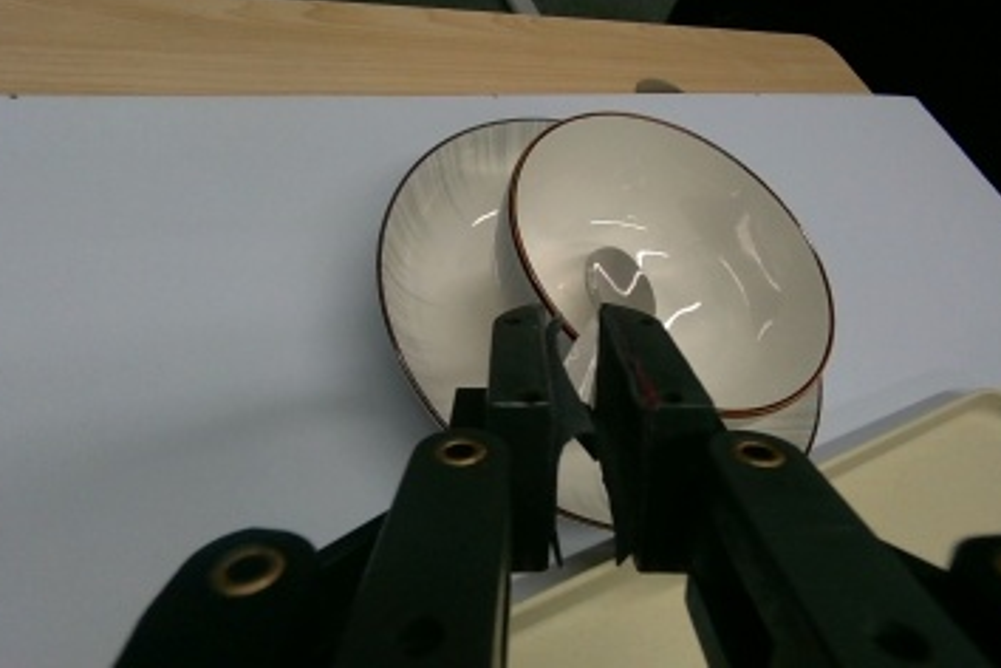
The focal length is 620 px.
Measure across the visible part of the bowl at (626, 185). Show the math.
True size ≈ 11.6 cm
Opposite edges: (512, 172), (833, 339)
Size in the image = sqrt((833 - 512)^2 + (339 - 172)^2) = 362 px
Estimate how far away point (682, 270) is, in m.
0.236
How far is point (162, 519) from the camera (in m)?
0.172
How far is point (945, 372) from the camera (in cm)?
32.7
